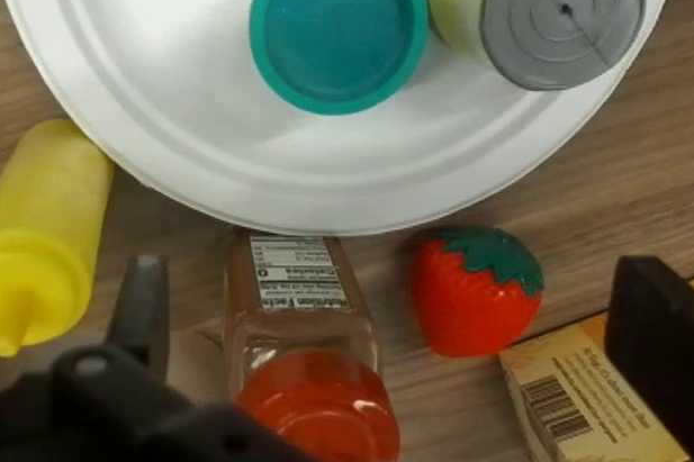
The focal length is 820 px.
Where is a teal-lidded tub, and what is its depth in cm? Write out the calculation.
Position in the image: (341, 21)
Edges: (249, 24), (429, 24)
Apparent span = 429 - 249 = 180 px
Actual span ≈ 5.0 cm
Depth = focal length × actual span / apparent span = 820 × 5.0 / 180 = 22.8 cm
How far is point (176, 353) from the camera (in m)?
0.322
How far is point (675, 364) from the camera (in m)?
0.137
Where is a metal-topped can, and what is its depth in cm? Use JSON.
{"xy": [564, 5], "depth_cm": 22.0}
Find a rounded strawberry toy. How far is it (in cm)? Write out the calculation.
Position in the image: (476, 299)
Edges: (409, 295), (543, 286)
Apparent span = √((543 - 409)² + (295 - 286)²) = 134 px
Actual span ≈ 4.5 cm
Depth = focal length × actual span / apparent span = 820 × 4.5 / 134 = 27.5 cm
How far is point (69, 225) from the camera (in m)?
0.223
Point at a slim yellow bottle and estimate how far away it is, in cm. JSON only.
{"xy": [41, 234], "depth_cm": 21.1}
